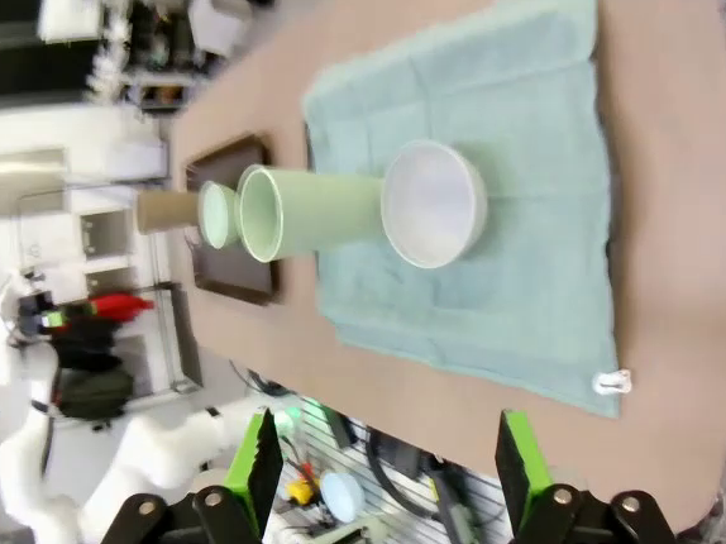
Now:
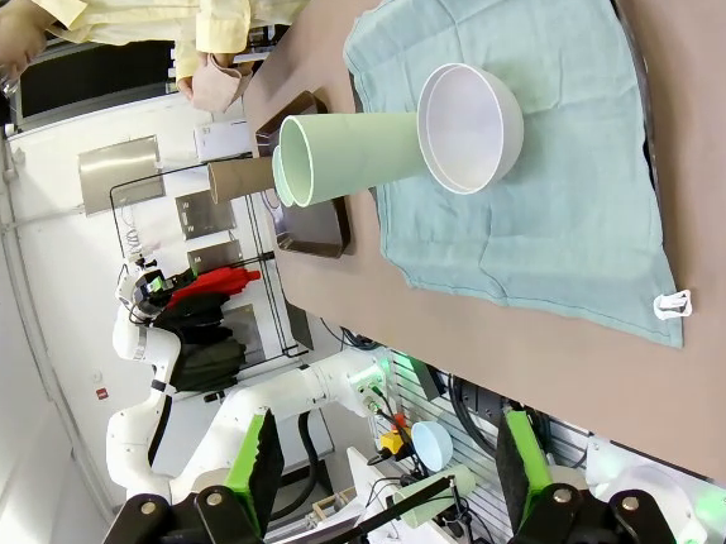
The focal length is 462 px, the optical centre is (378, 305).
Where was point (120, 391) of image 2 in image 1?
[9, 412]
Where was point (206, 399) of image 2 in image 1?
[94, 429]
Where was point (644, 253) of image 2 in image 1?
[591, 338]
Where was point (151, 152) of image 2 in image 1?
[60, 163]
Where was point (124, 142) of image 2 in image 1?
[35, 149]
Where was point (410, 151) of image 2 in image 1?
[368, 217]
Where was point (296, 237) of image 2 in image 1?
[217, 277]
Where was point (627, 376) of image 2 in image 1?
[562, 441]
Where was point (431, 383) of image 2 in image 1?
[344, 435]
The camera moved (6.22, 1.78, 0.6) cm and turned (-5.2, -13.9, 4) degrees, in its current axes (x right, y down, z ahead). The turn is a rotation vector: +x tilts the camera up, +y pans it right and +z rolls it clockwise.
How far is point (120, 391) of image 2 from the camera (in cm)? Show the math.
Match in image 1: (9, 412)
Lens distortion: too large to triangulate
Depth ≈ 390.9 cm
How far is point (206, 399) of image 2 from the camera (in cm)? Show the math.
Match in image 1: (94, 429)
Lens distortion: too large to triangulate
Depth ≈ 431.3 cm
